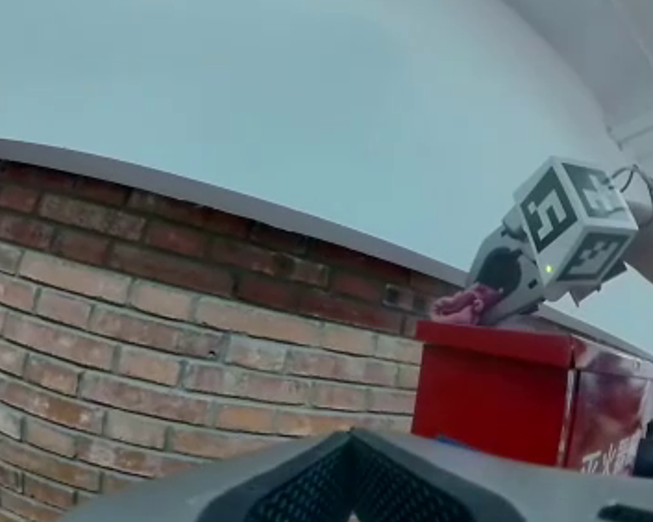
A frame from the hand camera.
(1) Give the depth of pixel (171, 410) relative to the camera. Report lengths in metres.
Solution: about 0.408 metres
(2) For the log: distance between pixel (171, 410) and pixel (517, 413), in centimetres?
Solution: about 50.2 centimetres
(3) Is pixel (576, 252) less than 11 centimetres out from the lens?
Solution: no
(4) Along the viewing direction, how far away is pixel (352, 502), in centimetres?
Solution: about 9.0 centimetres
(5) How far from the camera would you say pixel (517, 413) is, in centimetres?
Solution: about 17.9 centimetres
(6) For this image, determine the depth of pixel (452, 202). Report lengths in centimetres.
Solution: about 50.7 centimetres
